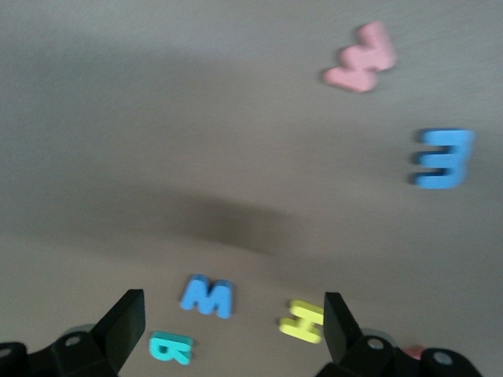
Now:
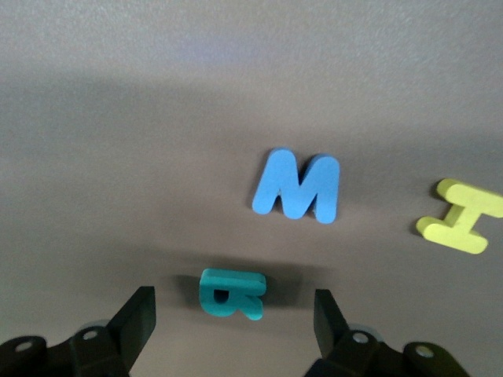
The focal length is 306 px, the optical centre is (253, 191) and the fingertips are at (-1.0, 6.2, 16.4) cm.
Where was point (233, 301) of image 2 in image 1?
[170, 353]
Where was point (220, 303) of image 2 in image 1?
[162, 353]
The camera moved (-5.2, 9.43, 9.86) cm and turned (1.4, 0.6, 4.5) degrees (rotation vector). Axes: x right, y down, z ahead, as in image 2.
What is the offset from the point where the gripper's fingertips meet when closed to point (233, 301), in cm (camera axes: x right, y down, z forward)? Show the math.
Same point in image 1: (170, 353)
Lens distortion: small
With the camera's turn undone = (170, 353) rotated by (-1.4, -0.6, -4.5) degrees = (179, 369)
Parallax in y = 369 - 301 = 68 px
Pixels from centre = 369 - 191 = 178 px
Depth = (focal length × move down - pixels from centre × move ahead) / parallax = (306 × 9.43 - 178 × 9.86) / 68 = (2885.58 - 1755.08) / 68 = 1130.5 / 68 = 16.6 cm
Right of the camera = (x - centre x) × depth / focal length = (233 - 253) × 16.6 / 306 = -1.1 cm
Down from the camera = (y - centre y) × depth / focal length = (301 - 191) × 16.6 / 306 = 6.0 cm
Offset = (right, down, depth) - fingertips = (-1.1, 6.0, 16.6) - (-1.0, 6.2, 16.4) = (-0.1, -0.2, 0.2) cm
Is that point where the fingertips would close? yes
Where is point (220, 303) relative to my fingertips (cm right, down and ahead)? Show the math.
Same point in image 1: (162, 353)
Lens distortion: small
With the camera's turn undone = (162, 353) rotated by (-1.4, -0.6, -4.5) degrees = (171, 370)
Parallax in y = 370 - 303 = 67 px
Pixels from centre = 370 - 191 = 179 px
Depth = (focal length × move down - pixels from centre × move ahead) / parallax = (306 × 9.43 - 179 × 9.86) / 67 = (2885.58 - 1764.94) / 67 = 1120.64 / 67 = 16.7 cm
Right of the camera = (x - centre x) × depth / focal length = (220 - 253) × 16.7 / 306 = -1.8 cm
Down from the camera = (y - centre y) × depth / focal length = (303 - 191) × 16.7 / 306 = 6.1 cm
Offset = (right, down, depth) - fingertips = (-1.8, 6.1, 16.7) - (-1.0, 6.2, 16.4) = (-0.8, -0.1, 0.3) cm
Is that point where the fingertips would close? yes
